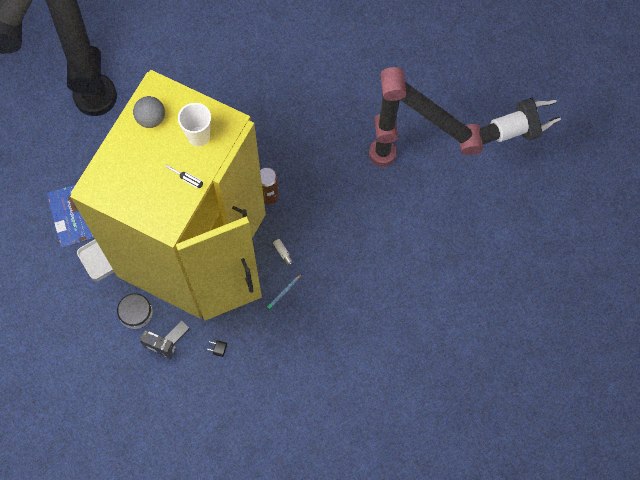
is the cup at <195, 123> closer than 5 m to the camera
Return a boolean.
true
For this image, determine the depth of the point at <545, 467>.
2.56 m
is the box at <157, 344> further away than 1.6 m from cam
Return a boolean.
true
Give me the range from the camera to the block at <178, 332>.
2.65 m
